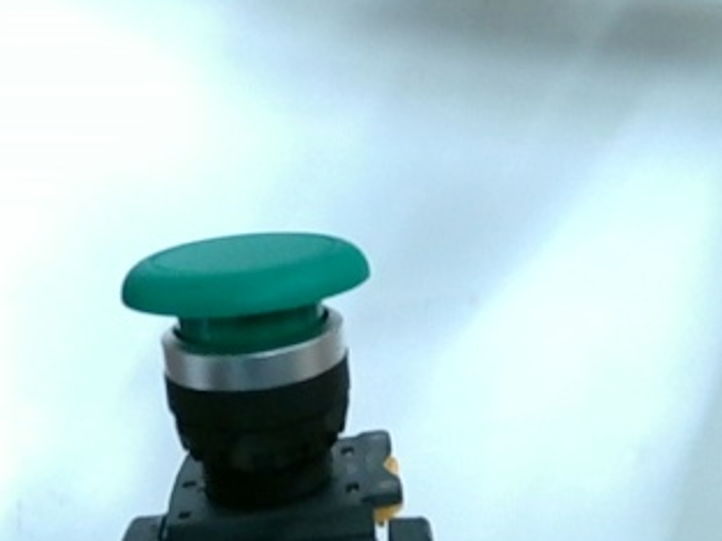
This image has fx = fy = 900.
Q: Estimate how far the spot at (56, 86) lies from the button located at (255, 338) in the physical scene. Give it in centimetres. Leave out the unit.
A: 10.1
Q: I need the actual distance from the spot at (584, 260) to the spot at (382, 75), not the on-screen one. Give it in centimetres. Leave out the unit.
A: 7.6
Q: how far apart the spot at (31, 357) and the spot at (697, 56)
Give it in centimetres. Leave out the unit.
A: 19.2
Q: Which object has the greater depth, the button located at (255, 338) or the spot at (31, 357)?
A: spot at (31, 357)
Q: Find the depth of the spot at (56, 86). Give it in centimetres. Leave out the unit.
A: 20.6
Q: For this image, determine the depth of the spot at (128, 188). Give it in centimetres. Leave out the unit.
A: 21.9
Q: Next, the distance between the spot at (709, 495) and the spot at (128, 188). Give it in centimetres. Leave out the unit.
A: 19.4
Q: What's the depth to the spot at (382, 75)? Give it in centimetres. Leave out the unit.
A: 22.6
